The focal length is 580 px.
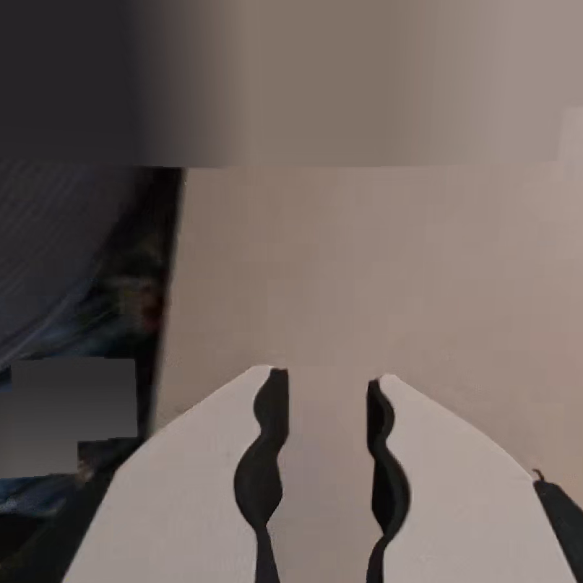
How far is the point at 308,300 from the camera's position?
0.190 meters

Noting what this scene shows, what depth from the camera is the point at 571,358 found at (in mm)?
186

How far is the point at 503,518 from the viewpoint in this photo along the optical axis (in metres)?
0.079

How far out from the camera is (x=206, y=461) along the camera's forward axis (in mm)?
93

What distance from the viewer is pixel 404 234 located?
0.195 m

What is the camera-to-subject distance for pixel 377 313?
189 millimetres
